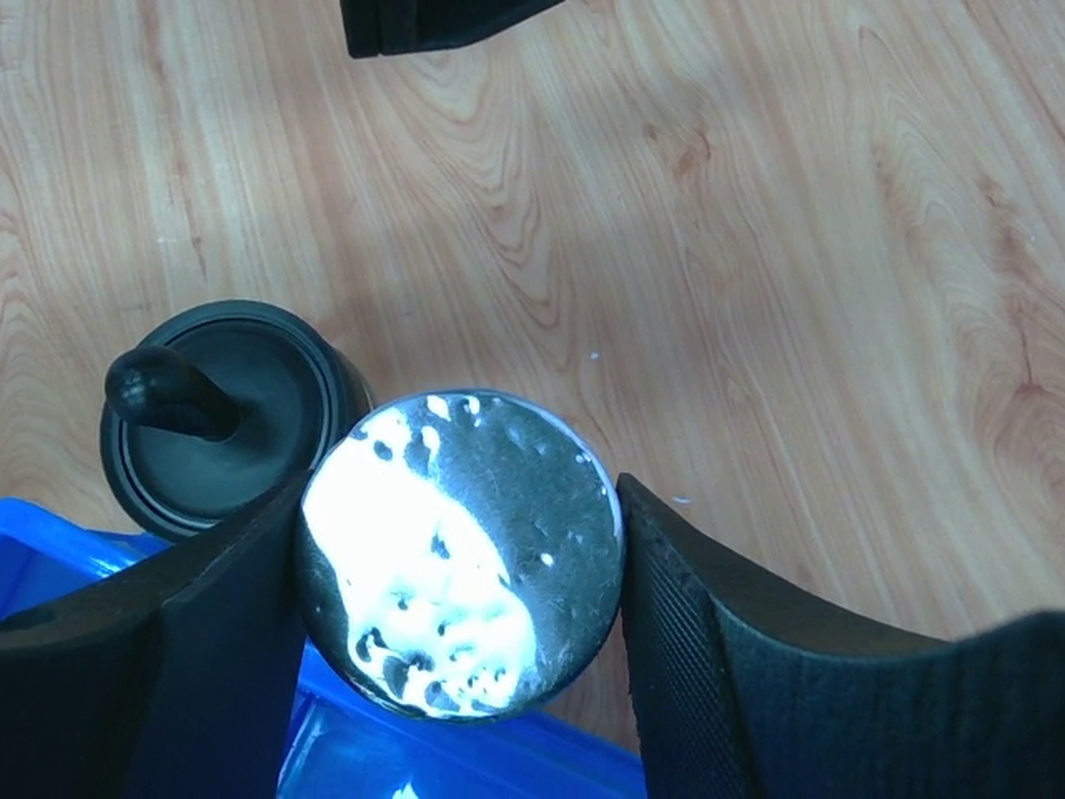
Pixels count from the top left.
the shiny grey lid breadth (m) = 0.05
the shiny grey lid or the blue tray farther away = blue tray
true distance the shiny grey lid at (461, 541) to the blue tray at (20, 558) (m) = 0.16
